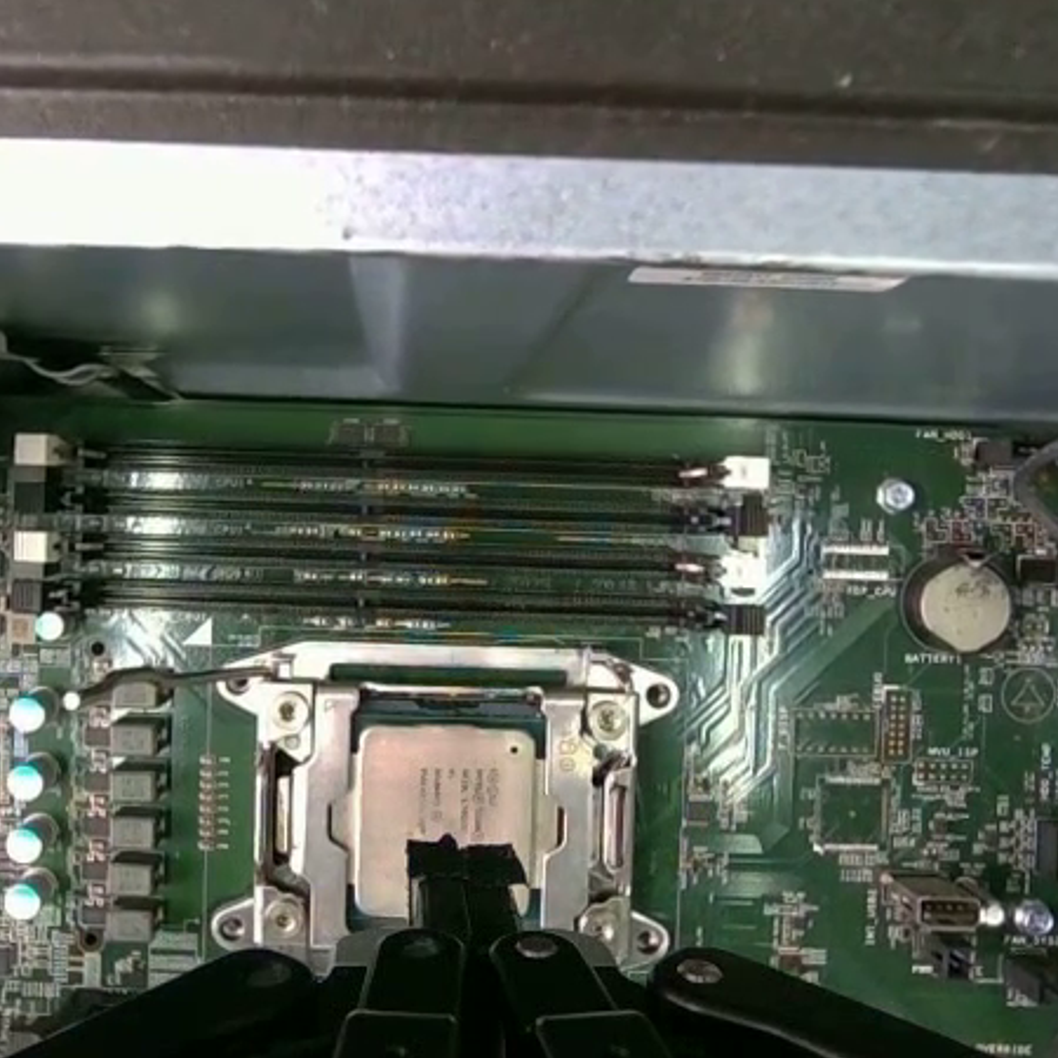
The coin battery has a width of 2.4 centimeters.
From where the picture was taken, the cpu cover is about 20.5 centimeters away.
